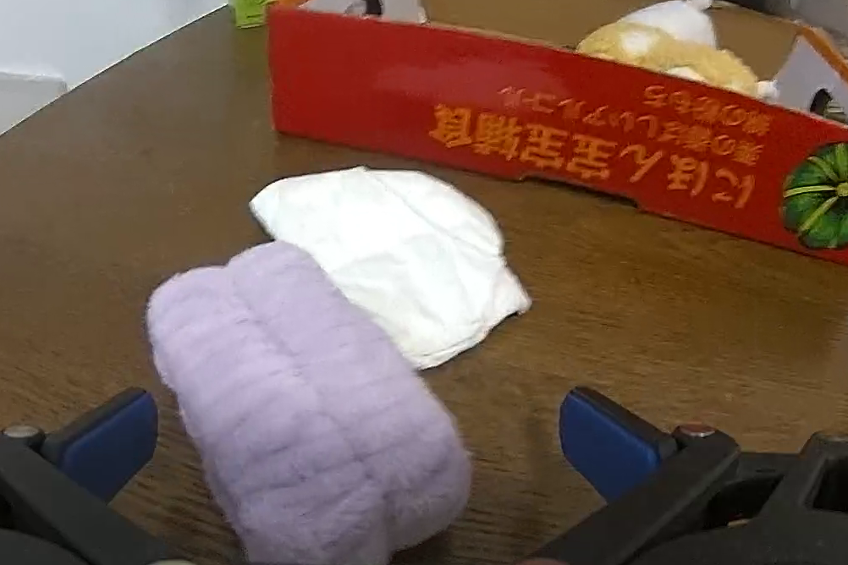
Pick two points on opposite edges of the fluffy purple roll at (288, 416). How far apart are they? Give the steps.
True span ≈ 5.3 cm
Opposite edges: (200, 456), (409, 362)
Apparent span = √((409 − 200)² + (456 − 362)²) = 229 px
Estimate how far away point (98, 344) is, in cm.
20.3
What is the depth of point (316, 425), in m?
0.127
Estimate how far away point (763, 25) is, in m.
0.383
